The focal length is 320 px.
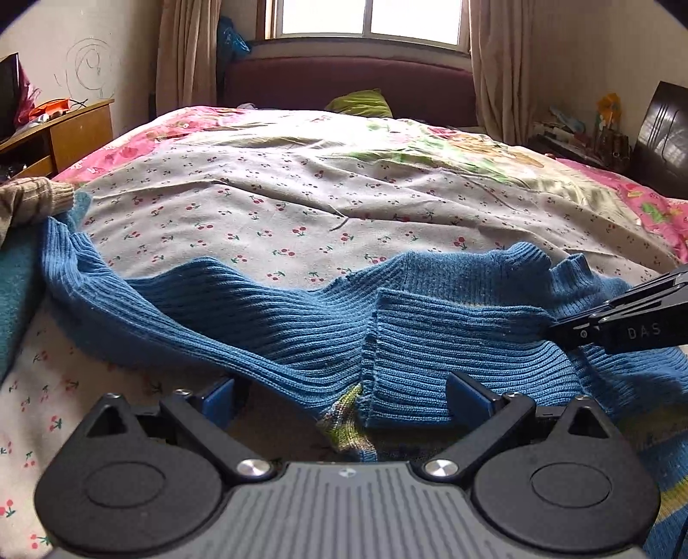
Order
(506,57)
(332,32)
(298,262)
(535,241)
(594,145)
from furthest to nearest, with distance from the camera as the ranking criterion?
(332,32) > (506,57) > (594,145) > (535,241) > (298,262)

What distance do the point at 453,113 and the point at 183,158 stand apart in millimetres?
1831

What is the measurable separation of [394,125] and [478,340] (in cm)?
86.3

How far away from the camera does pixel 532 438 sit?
8.1 cm

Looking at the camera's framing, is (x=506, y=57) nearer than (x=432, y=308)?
No

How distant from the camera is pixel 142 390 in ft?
0.478

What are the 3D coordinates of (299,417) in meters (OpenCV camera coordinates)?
(-0.022, 0.057, 0.145)

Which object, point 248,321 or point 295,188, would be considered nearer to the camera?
point 248,321

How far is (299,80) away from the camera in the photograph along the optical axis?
1.660 m

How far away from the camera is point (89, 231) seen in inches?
10.62

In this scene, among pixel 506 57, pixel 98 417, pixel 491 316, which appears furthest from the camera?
pixel 506 57

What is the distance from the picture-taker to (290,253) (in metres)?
0.269

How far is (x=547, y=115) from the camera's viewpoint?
4.763 feet

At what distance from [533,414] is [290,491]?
7.5cm

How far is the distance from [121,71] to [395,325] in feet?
7.596

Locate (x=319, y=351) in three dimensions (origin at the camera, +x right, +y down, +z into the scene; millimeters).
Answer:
(-14, 28, 163)

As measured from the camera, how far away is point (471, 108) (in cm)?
163.5

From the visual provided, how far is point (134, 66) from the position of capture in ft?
4.357

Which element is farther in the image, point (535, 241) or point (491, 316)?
point (535, 241)

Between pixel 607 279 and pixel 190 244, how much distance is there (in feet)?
1.339

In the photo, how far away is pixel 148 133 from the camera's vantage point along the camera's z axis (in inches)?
27.32

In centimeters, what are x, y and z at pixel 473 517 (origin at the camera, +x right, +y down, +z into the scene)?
(2.3, 4.0, 4.5)

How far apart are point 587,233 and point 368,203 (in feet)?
1.161
